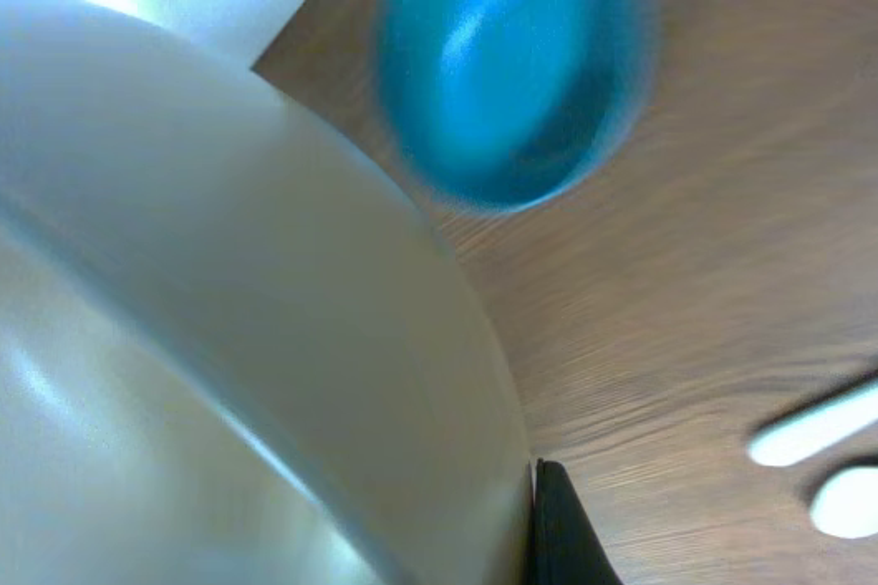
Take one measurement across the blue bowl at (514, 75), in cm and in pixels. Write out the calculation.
True size ≈ 17.2 cm
Opposite edges: (385, 106), (638, 106)
Size in the image = 638 - 385 = 253 px
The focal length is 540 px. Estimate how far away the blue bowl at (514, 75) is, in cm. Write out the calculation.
Distance = focal length · true size / size in the image = 540 · 17.2 / 253 = 36.7 cm
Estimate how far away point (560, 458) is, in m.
0.399
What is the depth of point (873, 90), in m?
0.269
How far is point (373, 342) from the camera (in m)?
0.065
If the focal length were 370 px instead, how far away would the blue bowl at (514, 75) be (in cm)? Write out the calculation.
Distance = focal length · true size / size in the image = 370 · 17.2 / 253 = 25.2 cm
